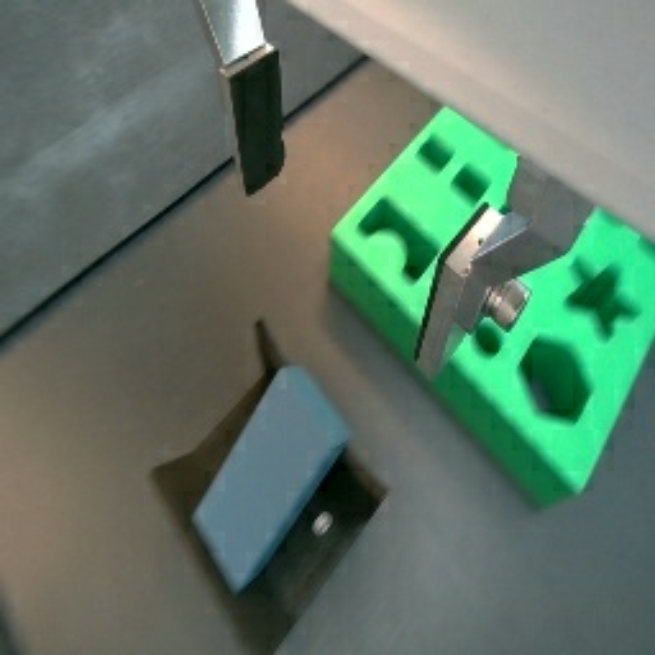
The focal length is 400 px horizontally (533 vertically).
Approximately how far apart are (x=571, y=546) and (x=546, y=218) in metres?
0.290

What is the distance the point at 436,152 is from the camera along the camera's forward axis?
0.385 meters

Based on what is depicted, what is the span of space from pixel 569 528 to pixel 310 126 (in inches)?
14.76

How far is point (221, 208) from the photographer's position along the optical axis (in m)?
0.399

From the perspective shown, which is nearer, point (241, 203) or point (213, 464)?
point (213, 464)

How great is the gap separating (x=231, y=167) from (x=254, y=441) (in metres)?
0.253

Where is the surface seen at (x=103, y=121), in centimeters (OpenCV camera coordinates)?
(-19.4, -13.9, 35.5)

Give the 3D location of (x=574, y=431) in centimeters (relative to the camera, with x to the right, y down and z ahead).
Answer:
(17.8, 5.5, 27.7)

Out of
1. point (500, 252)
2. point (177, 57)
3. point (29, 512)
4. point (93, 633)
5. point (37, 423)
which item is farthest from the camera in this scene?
point (177, 57)

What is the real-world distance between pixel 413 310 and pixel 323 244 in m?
0.117

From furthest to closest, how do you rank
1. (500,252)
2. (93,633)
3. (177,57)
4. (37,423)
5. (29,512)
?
(177,57) → (37,423) → (29,512) → (93,633) → (500,252)

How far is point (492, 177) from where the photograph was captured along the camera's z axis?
1.177 ft

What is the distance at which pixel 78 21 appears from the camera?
0.340m

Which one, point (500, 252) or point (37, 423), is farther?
point (37, 423)

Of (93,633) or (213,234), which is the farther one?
(213,234)

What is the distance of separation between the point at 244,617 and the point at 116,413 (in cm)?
16.3

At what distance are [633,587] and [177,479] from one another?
334mm

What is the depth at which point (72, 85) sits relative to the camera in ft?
1.123

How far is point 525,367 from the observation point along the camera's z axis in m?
0.337

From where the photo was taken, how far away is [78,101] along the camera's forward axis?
34.5 centimetres

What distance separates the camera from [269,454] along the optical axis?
24.3cm

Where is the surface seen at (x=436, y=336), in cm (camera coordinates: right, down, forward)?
(3.7, 0.2, 12.6)

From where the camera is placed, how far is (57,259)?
34.9 centimetres
